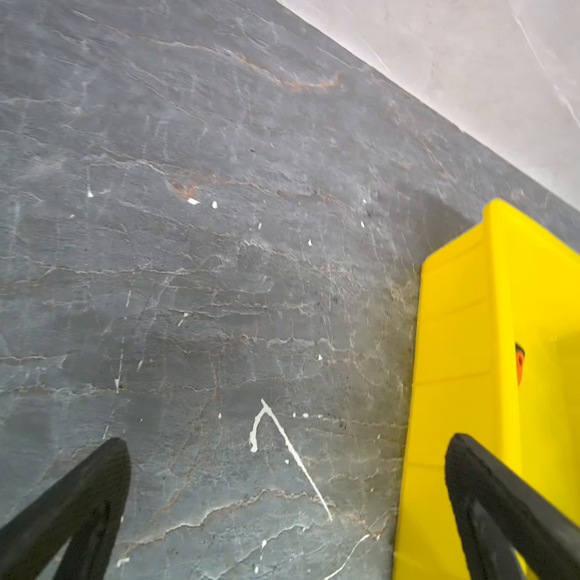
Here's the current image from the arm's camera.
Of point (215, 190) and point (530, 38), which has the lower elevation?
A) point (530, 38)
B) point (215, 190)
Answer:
B
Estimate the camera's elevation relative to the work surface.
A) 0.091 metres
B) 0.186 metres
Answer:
B
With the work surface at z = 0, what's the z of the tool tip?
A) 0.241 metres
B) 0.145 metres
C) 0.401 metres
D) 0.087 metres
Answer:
D
